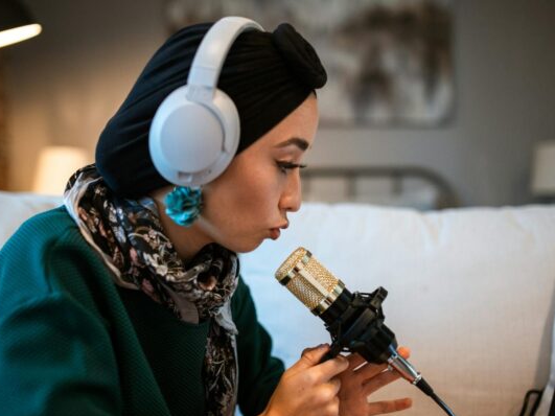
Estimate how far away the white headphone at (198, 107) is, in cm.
63.9
